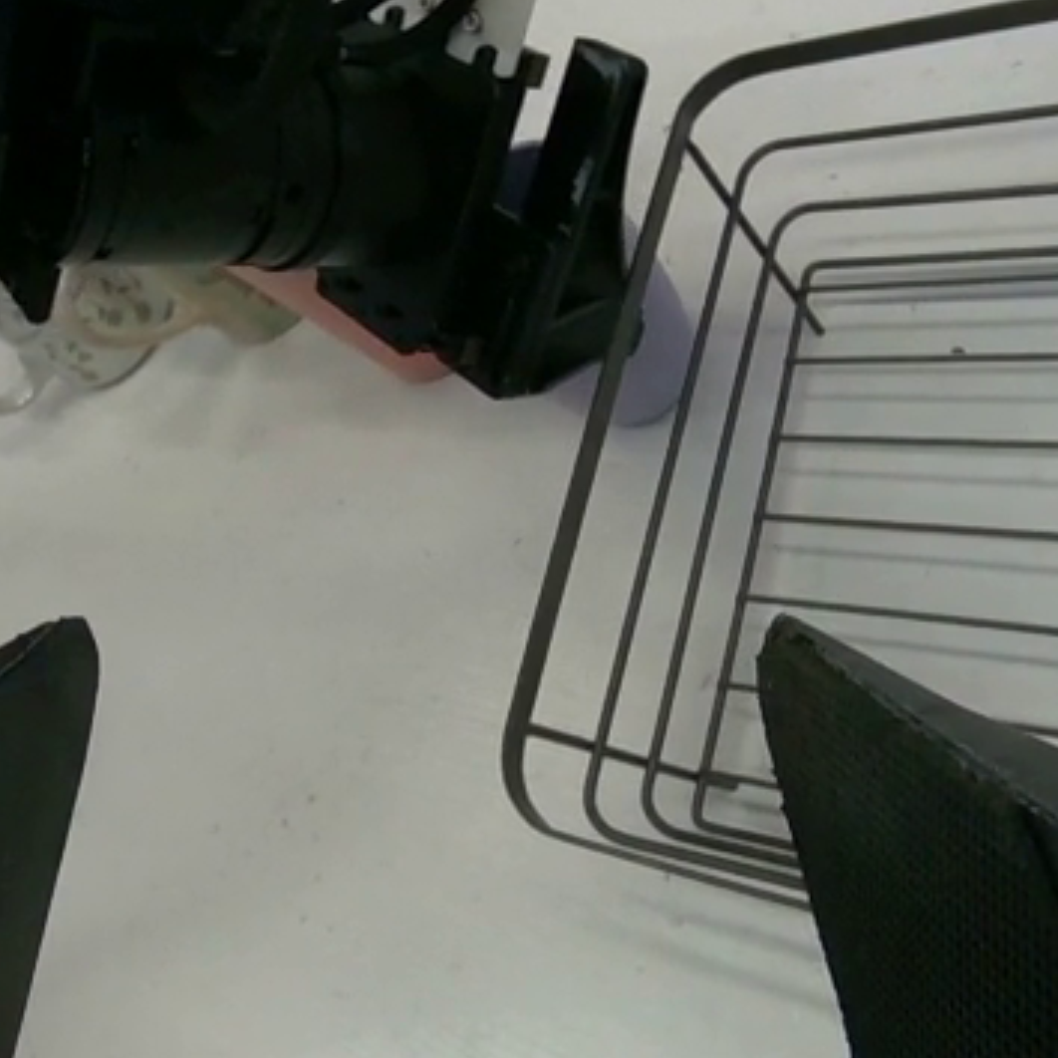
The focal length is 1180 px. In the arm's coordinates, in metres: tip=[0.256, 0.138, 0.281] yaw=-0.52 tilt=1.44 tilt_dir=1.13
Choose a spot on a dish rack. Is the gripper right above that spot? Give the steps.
Dish rack: pixel (1014, 425)
Spot straight below the gripper: (906, 923)
Gap right in the picture ≈ 0.066 m
Gap up in the picture ≈ 0.151 m
Picture right, in the arm's axes = (cos(yaw), sin(yaw)) = (cos(-0.52), sin(-0.52)) = (0.868, -0.497)
Picture up, in the arm's axes = (-sin(yaw), cos(yaw)) = (0.497, 0.868)
Move = gap right × picture right + gap up × picture up = 0.066 × (0.868, -0.497) + 0.151 × (0.497, 0.868) = (0.132, 0.098) m
New position = tip + move = (0.256, 0.138) + (0.132, 0.098) = (0.388, 0.236) m
Length of the move = √(0.132² + 0.098²) = 0.164 m
Lined up (within 0.02 m)? 0.164 ≥ 0.02, so no
